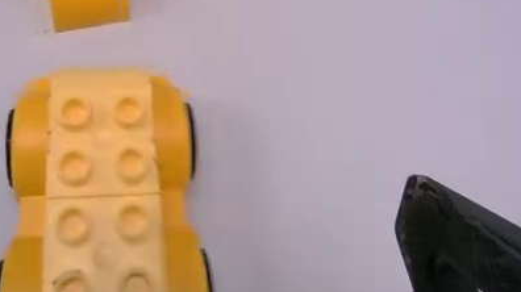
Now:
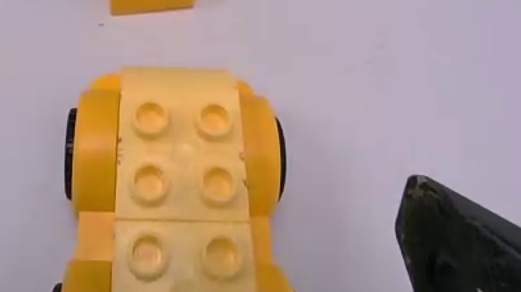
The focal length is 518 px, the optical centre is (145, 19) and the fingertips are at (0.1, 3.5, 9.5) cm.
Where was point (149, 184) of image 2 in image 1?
[74, 167]
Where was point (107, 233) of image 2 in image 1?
[41, 212]
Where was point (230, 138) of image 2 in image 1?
[142, 125]
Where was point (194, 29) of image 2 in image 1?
[128, 38]
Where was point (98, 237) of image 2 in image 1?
[35, 217]
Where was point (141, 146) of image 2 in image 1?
[67, 136]
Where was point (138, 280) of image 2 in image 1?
[65, 246]
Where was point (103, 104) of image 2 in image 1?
[37, 104]
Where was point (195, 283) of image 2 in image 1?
[112, 245]
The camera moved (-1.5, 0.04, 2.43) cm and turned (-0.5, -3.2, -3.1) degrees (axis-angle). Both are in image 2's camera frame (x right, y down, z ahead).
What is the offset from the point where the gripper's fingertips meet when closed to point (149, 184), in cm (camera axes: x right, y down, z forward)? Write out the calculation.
Same point in image 1: (74, 167)
Lens distortion: small
Without the rotation = (74, 167) rotated by (0.5, 3.2, 3.1) degrees = (96, 158)
Shift in x = 96 - 149 = -53 px
Pixels from centre = 96 - 145 = -49 px
Depth = (focal length · move right - pixels from centre · move ahead) / shift = (518 · (-1.5) - (-49) · 2.43) / (-53) = (-777 - (-119.07)) / (-53) = -657.93 / (-53) = 12.4 cm
Right of the camera = (x - centre x) · depth / focal length = (149 - 145) · 12.4 / 518 = 0.1 cm
Down from the camera = (y - centre y) · depth / focal length = (184 - 19) · 12.4 / 518 = 3.9 cm
Offset = (right, down, depth) - fingertips = (0.1, 3.9, 12.4) - (0.1, 3.5, 9.5) = (0.0, 0.4, 2.9) cm
Is that point where the fingertips would close? no
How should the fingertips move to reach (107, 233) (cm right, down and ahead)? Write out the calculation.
Same point in image 1: (41, 212)
Lens distortion: small
Without the rotation = (41, 212) rotated by (0.5, 3.2, 3.1) degrees = (61, 200)
Shift in x = 61 - 107 = -46 px
Pixels from centre = 61 - 145 = -84 px
Depth = (focal length · move right - pixels from centre · move ahead) / shift = (518 · (-1.5) - (-84) · 2.43) / (-46) = (-777 - (-204.12)) / (-46) = -572.88 / (-46) = 12.5 cm
Right of the camera = (x - centre x) · depth / focal length = (107 - 145) · 12.5 / 518 = -0.9 cm
Down from the camera = (y - centre y) · depth / focal length = (233 - 19) · 12.5 / 518 = 5.2 cm
Offset = (right, down, depth) - fingertips = (-0.9, 5.2, 12.5) - (0.1, 3.5, 9.5) = (-1.0, 1.7, 3.0) cm
Is that point where the fingertips would close? no
